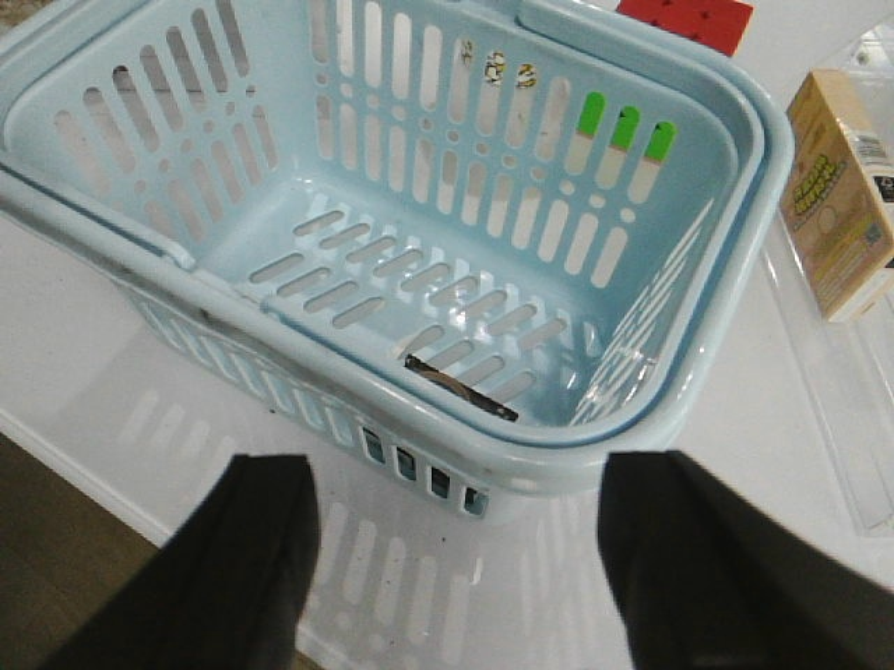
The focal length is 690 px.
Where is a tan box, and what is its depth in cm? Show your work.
Location: (840, 191)
Opposite edges: (838, 71), (838, 320)
Size in the image = 320 - 71 = 249 px
Real size ≈ 17.1 cm
Depth = focal length × real size / size in the image = 690 × 17.1 / 249 = 47.4 cm
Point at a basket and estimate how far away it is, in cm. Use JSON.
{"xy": [457, 231], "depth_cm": 46.8}
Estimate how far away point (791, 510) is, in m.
0.397
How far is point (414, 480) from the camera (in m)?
0.365
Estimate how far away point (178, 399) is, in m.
0.411
